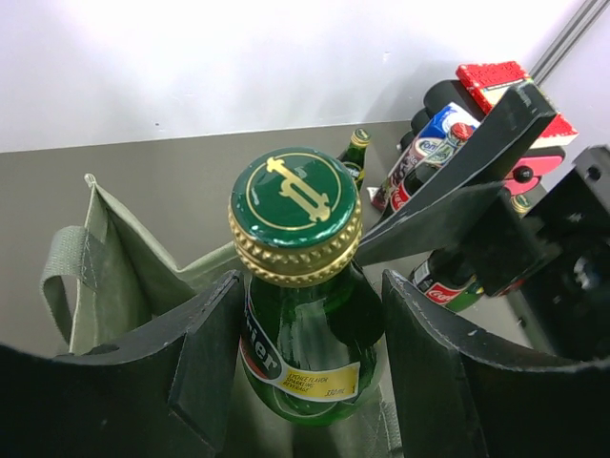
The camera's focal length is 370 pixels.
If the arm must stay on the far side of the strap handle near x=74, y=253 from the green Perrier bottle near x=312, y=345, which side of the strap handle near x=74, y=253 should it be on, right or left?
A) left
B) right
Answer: A
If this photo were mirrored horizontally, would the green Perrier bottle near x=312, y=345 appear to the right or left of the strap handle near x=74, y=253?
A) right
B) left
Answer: B
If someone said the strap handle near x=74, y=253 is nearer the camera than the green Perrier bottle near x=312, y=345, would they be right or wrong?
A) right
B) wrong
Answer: B
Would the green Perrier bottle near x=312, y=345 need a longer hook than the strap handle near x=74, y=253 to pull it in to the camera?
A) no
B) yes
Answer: A
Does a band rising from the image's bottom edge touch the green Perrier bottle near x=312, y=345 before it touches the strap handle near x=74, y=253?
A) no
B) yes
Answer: B
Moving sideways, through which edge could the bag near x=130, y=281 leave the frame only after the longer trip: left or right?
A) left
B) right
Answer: B
